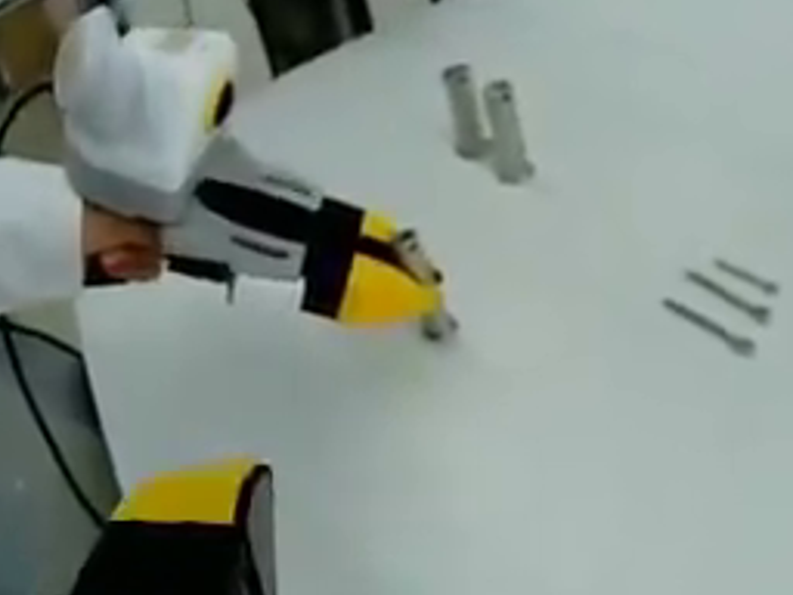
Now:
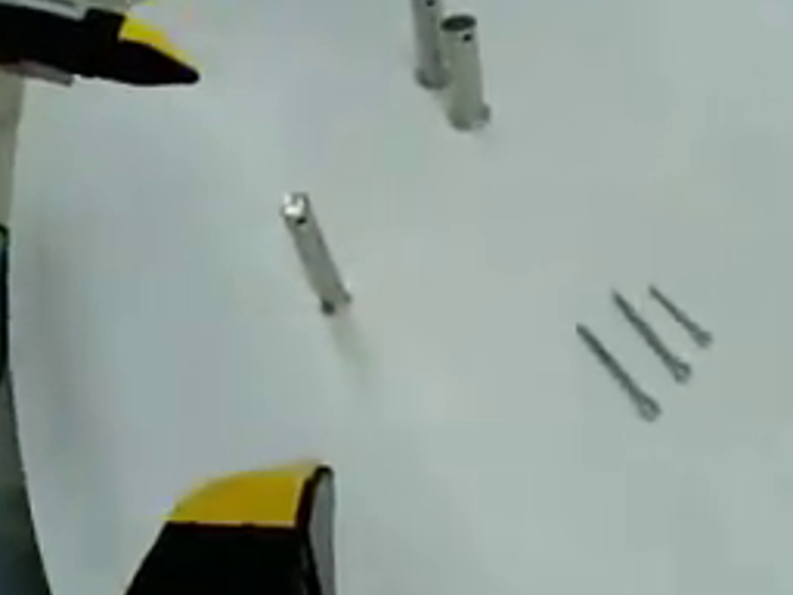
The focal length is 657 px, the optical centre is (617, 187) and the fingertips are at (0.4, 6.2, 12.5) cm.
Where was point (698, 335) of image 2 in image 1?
[766, 287]
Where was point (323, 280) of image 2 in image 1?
[429, 317]
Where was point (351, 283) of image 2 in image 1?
[454, 314]
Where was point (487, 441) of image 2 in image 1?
[612, 403]
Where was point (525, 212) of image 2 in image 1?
[589, 230]
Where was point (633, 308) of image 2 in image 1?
[706, 277]
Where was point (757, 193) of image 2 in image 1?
[780, 176]
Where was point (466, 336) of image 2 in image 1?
[568, 329]
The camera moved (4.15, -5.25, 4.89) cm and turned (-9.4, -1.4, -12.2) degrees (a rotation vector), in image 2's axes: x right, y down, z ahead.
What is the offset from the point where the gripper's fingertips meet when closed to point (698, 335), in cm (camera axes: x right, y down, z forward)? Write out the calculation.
Match in image 1: (766, 287)
Lens distortion: small
Corrected for the turn = (766, 287) rotated by (9.4, 1.4, 12.2) degrees = (768, 210)
Disparity in y = 210 − 335 = -125 px
Pixels from centre = 210 − 187 = 23 px
Depth = (focal length × move down − pixels from centre × move ahead) ÷ disparity = (657 × (-5.25) − 23 × 4.89) ÷ (-125) = (-3449.25 − 112.47) ÷ (-125) = -3561.72 ÷ (-125) = 28.5 cm
Right of the camera ≈ 3.6 cm
Down from the camera ≈ 6.6 cm
Offset = (right, down, depth) − fingertips = (3.6, 6.6, 28.5) − (0.4, 6.2, 12.5) = (3.2, 0.4, 16.0) cm
Would closing now pinch that exact spot? no
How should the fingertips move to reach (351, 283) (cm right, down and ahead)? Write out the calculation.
Match in image 1: (454, 314)
Lens distortion: noticeable, but triangulation still works here
Corrected for the turn = (454, 314) rotated by (9.4, 1.4, 12.2) degrees = (462, 170)
Disparity in y = 170 − 283 = -113 px
Pixels from centre = 170 − 187 = -17 px
Depth = (focal length × move down − pixels from centre × move ahead) ÷ disparity = (657 × (-5.25) − (-17) × 4.89) ÷ (-113) = (-3449.25 − (-83.13)) ÷ (-113) = -3366.12 ÷ (-113) = 29.8 cm
Right of the camera ≈ -12.9 cm
Down from the camera ≈ 4.7 cm
Offset = (right, down, depth) − fingertips = (-12.9, 4.7, 29.8) − (0.4, 6.2, 12.5) = (-13.3, -1.5, 17.3) cm
Would closing now pinch that exact spot? no
